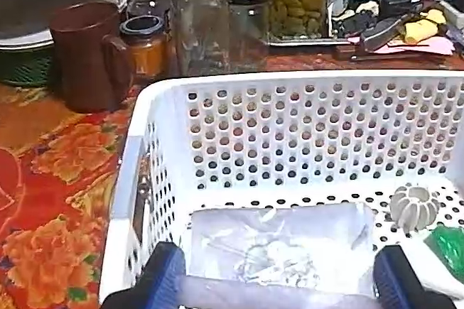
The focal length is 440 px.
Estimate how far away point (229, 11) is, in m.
0.50
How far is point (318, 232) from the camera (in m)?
0.13
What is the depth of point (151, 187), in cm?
28.7
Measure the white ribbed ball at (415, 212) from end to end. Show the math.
Physical size ≈ 4.4 cm
Edges: (396, 190), (429, 228)
Size in pixels = √((429 − 396)² + (228 − 190)²) = 50 px
